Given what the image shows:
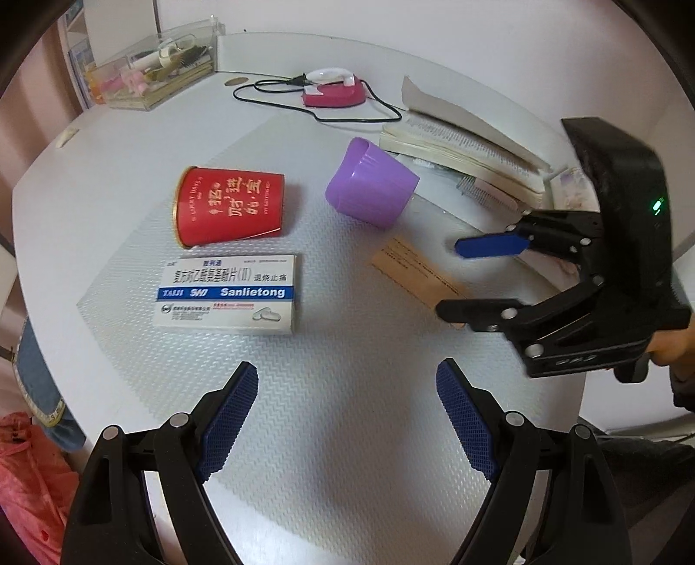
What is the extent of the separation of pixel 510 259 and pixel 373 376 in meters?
0.19

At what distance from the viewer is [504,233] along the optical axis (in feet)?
0.55

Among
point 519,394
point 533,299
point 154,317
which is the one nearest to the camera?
point 154,317

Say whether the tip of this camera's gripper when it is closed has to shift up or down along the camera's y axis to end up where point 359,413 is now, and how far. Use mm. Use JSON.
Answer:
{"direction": "down", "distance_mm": 43}

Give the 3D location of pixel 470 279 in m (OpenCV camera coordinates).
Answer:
(0.112, -0.017, 0.219)

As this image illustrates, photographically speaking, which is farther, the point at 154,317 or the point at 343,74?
the point at 343,74

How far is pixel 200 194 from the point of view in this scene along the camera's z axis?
15.8 centimetres

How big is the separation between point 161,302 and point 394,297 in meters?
0.18

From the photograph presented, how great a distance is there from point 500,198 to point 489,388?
0.20m

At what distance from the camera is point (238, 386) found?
0.09 meters

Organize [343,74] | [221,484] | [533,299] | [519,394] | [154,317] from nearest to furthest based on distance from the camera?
[221,484], [154,317], [519,394], [533,299], [343,74]

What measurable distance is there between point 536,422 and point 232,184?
316 mm

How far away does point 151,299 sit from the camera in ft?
0.60

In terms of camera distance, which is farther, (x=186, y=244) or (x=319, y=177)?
(x=319, y=177)

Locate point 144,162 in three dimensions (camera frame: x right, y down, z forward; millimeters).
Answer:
(-271, -185, 251)

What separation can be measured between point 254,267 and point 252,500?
6.57 inches

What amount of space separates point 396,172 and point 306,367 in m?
0.16

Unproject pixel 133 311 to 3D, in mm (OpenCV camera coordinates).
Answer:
(-183, 11, 177)

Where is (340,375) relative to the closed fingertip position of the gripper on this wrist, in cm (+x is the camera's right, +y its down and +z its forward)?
(-0.2, 1.8, 4.9)

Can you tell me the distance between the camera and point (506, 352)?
196 millimetres

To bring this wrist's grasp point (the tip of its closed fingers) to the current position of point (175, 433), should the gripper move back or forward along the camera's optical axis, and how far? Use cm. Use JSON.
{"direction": "back", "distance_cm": 6.8}

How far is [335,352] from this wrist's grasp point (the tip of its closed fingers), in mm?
55

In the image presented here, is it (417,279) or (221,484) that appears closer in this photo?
(221,484)

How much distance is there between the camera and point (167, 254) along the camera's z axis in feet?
0.66

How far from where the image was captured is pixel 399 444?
0.536 ft

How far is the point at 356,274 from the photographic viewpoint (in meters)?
0.21

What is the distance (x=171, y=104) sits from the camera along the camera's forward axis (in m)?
0.32
